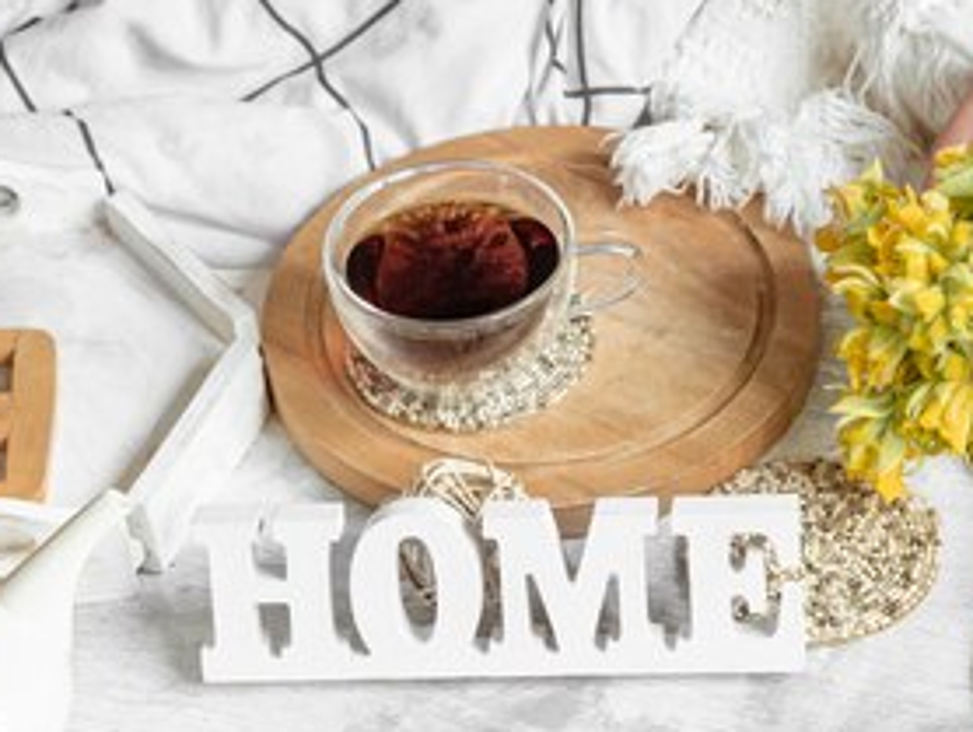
Query: is the round wooden tray seen at x=642, y=373 over 0.17 m wide
Result: yes
Query: is the glass teacup over 0.3 m wide
Result: no
